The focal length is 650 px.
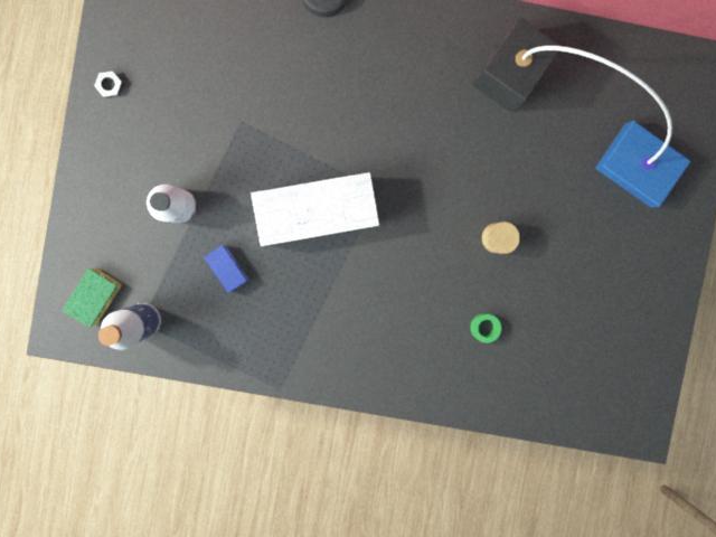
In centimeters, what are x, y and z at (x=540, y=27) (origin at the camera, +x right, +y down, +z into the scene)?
(32.1, -42.3, 114.4)

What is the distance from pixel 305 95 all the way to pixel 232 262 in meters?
0.32

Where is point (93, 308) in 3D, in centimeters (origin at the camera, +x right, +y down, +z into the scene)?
(-45.0, 6.8, 110.2)

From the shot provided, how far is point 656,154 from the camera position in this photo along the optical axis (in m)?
1.09

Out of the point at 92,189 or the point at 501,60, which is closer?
the point at 501,60

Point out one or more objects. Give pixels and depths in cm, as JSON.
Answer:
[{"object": "bottle", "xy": [171, 204], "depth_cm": 101.5}, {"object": "cylinder", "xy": [500, 237], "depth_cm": 111.3}, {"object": "box", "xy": [314, 209], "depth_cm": 106.2}, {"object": "nut", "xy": [102, 82], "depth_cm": 110.2}]

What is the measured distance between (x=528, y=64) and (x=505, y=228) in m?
0.27

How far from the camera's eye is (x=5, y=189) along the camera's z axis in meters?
1.96

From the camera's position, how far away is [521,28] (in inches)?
41.22

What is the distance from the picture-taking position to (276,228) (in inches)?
41.75

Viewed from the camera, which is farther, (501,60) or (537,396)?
(537,396)

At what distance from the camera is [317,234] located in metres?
1.06

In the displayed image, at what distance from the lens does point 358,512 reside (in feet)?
6.75

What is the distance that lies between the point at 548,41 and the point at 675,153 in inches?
11.96

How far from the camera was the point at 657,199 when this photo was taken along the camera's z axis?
1.13m

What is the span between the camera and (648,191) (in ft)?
3.71

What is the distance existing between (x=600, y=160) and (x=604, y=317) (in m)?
0.28
